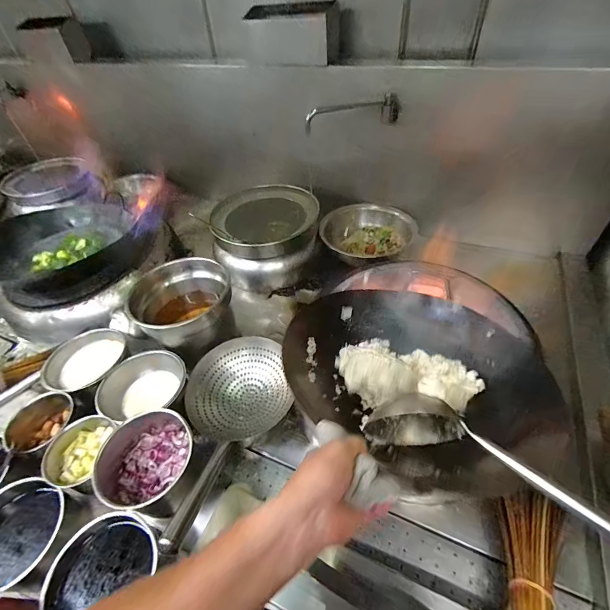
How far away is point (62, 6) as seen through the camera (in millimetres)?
1380

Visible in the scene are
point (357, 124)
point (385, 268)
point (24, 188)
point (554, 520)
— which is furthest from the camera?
point (24, 188)

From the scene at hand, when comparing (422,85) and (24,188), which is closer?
(422,85)

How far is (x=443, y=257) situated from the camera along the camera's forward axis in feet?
2.337

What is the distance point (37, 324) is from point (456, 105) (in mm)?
1406

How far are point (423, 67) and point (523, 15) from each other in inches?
11.03

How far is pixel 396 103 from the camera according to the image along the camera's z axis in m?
0.942

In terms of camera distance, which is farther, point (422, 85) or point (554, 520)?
point (422, 85)

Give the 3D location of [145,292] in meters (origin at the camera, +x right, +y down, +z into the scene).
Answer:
(-0.391, -0.031, 0.817)

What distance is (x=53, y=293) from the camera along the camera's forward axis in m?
0.937

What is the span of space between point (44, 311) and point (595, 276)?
1559mm

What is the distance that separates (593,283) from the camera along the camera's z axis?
36.02 inches

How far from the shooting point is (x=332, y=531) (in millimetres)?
298

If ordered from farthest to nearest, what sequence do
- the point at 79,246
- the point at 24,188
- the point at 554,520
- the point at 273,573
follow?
the point at 24,188, the point at 79,246, the point at 554,520, the point at 273,573

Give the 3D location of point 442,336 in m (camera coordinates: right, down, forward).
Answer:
(0.291, 0.067, 0.704)

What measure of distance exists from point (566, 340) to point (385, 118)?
0.768 m

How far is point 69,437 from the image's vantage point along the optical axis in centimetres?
63.4

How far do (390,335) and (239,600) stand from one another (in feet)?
1.798

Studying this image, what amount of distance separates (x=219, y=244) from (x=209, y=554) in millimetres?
882

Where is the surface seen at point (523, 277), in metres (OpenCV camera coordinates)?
(0.660, -0.084, 1.008)

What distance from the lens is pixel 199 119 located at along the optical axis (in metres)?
1.407

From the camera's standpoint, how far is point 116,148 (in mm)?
1362
